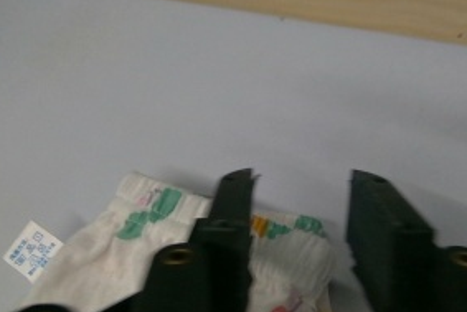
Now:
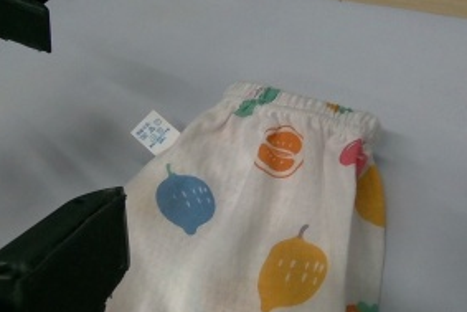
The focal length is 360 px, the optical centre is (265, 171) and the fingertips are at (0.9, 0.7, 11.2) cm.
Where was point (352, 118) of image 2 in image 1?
[285, 247]
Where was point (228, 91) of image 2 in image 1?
[118, 190]
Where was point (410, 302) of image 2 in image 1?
out of view
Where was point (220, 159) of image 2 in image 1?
[105, 303]
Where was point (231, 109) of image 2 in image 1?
[114, 229]
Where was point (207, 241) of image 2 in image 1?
out of view
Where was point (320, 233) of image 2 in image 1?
out of view
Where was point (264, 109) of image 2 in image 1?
[158, 231]
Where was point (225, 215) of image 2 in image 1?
out of view
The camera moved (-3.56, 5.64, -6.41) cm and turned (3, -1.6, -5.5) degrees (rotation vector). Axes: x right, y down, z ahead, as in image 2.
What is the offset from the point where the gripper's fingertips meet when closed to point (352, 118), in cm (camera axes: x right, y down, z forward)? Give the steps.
Match in image 1: (285, 247)
Lens distortion: small
Without the rotation = (285, 247) rotated by (-3, 1.6, 5.5) degrees = (287, 269)
Shift in y = 269 − 118 = 151 px
Pixels from centre = 269 − 171 = 98 px
Depth = (focal length × move down − pixels from centre × move ahead) / shift = (360 × 5.64 − 98 × (-6.41)) / 151 = (2030.4 − (-628.18)) / 151 = 2658.58 / 151 = 17.6 cm
Right of the camera = (x − centre x) × depth / focal length = (352 − 265) × 17.6 / 360 = 4.3 cm
Down from the camera = (y − centre y) × depth / focal length = (118 − 171) × 17.6 / 360 = -2.6 cm
Offset = (right, down, depth) − fingertips = (4.3, -2.6, 17.6) − (0.9, 0.7, 11.2) = (3.4, -3.3, 6.4) cm
Would closing now pinch that exact spot? no
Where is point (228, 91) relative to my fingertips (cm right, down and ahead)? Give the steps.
Match in image 1: (118, 190)
Lens distortion: small
Without the rotation = (118, 190) rotated by (-3, 1.6, 5.5) degrees = (127, 195)
Shift in y = 195 − 91 = 104 px
Pixels from centre = 195 − 171 = 24 px
Depth = (focal length × move down − pixels from centre × move ahead) / shift = (360 × 5.64 − 24 × (-6.41)) / 104 = (2030.4 − (-153.84)) / 104 = 2184.24 / 104 = 21.0 cm
Right of the camera = (x − centre x) × depth / focal length = (228 − 265) × 21.0 / 360 = -2.2 cm
Down from the camera = (y − centre y) × depth / focal length = (91 − 171) × 21.0 / 360 = -4.7 cm
Offset = (right, down, depth) − fingertips = (-2.2, -4.7, 21.0) − (0.9, 0.7, 11.2) = (-3.1, -5.4, 9.8) cm
Would closing now pinch that exact spot? no
